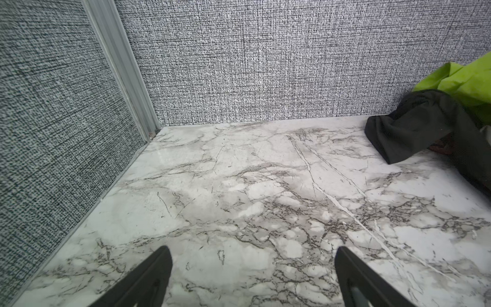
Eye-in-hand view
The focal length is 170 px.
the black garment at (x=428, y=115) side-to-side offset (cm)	right: 31
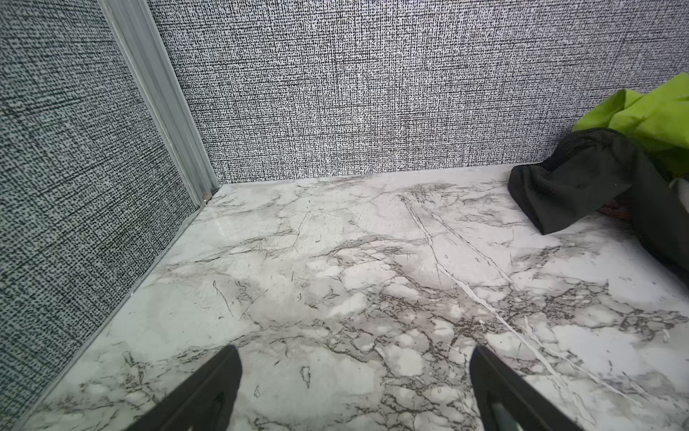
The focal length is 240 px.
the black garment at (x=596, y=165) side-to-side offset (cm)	right: 31
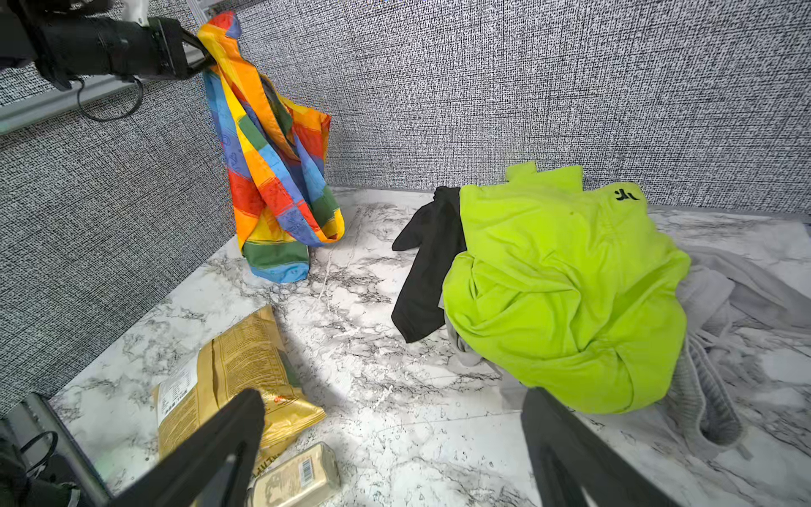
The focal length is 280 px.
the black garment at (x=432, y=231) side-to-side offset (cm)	right: 7
